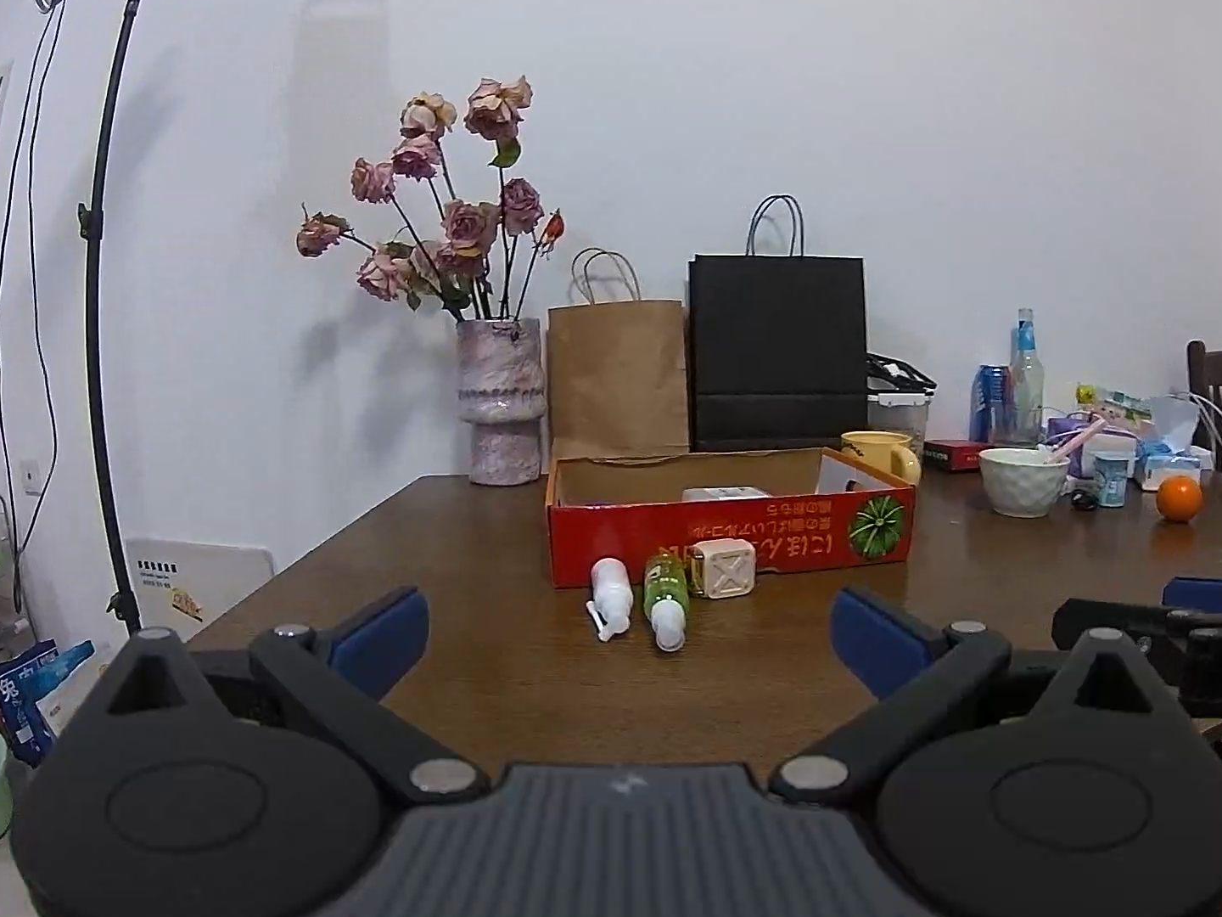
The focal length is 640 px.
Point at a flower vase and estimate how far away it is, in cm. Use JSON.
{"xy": [500, 391], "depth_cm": 86.1}
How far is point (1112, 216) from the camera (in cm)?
91.1
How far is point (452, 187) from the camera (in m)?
0.933
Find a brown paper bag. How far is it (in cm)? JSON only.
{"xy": [618, 357], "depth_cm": 91.3}
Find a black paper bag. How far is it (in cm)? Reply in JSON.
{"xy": [778, 326], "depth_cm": 85.6}
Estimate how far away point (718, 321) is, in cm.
86.0
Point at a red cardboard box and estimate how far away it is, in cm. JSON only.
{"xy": [835, 514], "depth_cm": 51.5}
